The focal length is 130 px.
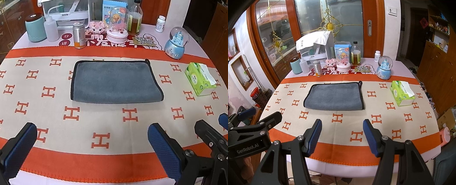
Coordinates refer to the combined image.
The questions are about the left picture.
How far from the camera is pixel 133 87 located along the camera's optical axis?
44.0cm

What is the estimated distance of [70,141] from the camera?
328mm

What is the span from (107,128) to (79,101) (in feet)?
0.385

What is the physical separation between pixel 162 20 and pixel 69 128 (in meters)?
0.757

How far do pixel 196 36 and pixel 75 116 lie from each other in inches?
132.31

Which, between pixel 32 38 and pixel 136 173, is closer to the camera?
pixel 136 173

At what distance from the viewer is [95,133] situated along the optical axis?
35.2 cm

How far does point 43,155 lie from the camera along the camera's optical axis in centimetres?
29.0

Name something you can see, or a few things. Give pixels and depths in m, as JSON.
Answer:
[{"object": "blue snow globe", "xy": [176, 43], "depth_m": 0.548}, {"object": "pink music box", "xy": [117, 26], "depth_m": 0.567}, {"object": "grey towel", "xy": [114, 82], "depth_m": 0.449}, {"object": "metal can", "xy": [79, 35], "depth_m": 0.505}, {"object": "green tissue pack", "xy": [199, 78], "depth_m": 0.453}, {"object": "teal canister", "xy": [35, 28], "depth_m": 0.500}]

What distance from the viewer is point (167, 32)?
0.770 m

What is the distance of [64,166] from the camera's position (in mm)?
286

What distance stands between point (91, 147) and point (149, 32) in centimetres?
70.1

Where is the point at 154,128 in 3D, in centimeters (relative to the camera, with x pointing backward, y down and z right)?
(-10.7, 3.1, 3.5)

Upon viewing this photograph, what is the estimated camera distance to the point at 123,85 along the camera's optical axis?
44.3 cm

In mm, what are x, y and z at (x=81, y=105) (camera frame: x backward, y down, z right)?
(-398, 39, -97)

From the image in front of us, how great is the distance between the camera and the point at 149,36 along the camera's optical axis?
0.692 meters

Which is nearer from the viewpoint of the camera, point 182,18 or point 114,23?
point 114,23

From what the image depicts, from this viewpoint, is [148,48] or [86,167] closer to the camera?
[86,167]
